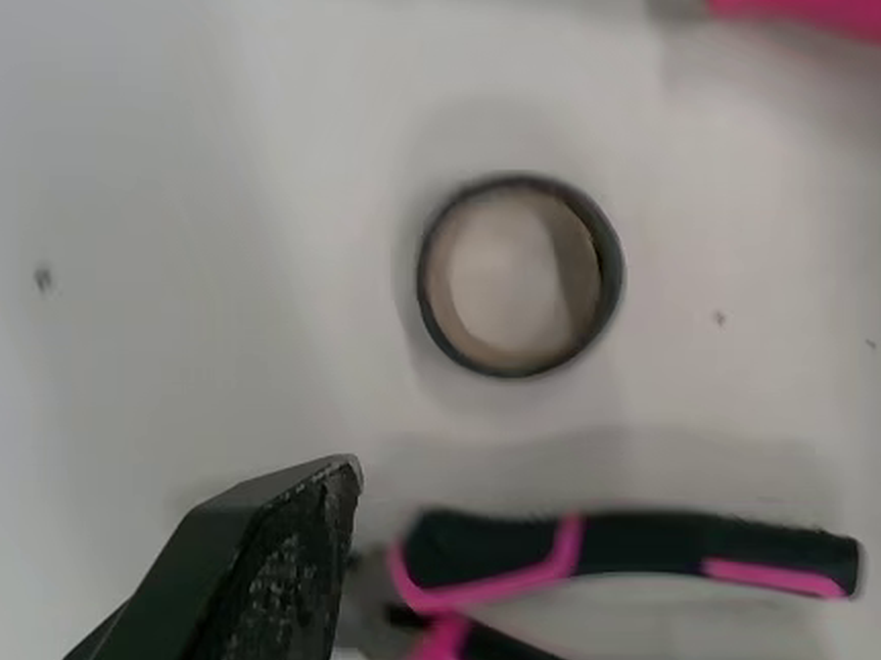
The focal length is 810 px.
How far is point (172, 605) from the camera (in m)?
0.064
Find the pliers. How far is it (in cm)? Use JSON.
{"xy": [460, 560], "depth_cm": 15.1}
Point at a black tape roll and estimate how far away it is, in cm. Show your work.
Location: (583, 240)
Edge pixels: (418, 276), (622, 276)
Size in pixels = 622 − 418 = 204 px
Real size ≈ 3.8 cm
Depth = focal length × real size / size in pixels = 810 × 3.8 / 204 = 15.1 cm
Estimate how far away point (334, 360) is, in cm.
16.8
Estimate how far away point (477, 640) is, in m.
0.159
